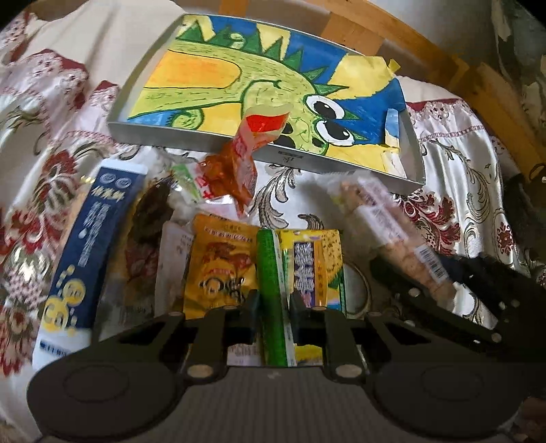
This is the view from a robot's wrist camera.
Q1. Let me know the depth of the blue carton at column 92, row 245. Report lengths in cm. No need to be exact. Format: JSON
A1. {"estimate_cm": 14}

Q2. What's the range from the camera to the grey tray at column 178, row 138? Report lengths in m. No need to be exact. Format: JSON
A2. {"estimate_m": 0.21}

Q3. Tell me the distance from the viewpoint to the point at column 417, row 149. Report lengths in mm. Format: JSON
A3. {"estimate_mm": 276}

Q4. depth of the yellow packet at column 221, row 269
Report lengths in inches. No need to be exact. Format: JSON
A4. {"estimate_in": 7}

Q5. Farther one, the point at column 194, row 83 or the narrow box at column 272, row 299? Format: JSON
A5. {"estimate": "point at column 194, row 83"}

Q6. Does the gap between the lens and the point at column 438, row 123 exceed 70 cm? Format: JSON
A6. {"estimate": false}

